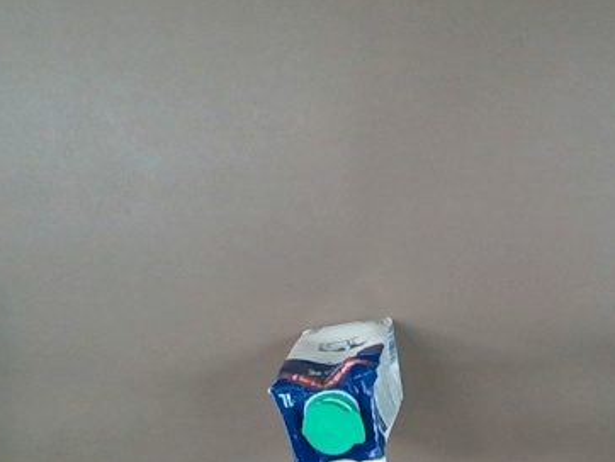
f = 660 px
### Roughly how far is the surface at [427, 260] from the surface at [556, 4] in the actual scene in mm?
225

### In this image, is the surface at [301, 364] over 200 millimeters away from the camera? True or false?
true

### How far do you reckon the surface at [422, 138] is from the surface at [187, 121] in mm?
189

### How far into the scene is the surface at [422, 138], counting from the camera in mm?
528

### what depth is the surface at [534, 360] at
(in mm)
518

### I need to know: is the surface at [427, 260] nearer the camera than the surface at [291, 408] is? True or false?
false

